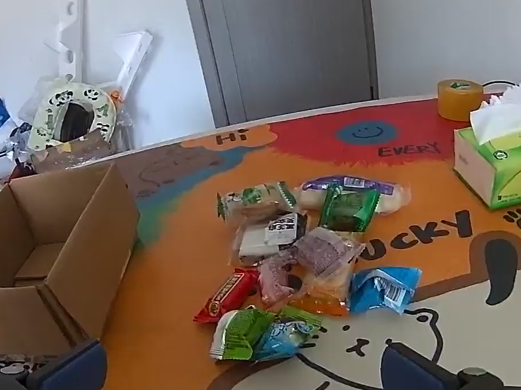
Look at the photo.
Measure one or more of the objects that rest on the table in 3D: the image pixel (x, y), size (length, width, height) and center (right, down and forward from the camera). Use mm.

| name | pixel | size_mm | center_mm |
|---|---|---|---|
| blue snack packet | [293, 326] | [56, 33, 27] | [23, 113, 318] |
| blue snack packet | [393, 288] | [58, 36, 34] | [103, 80, 341] |

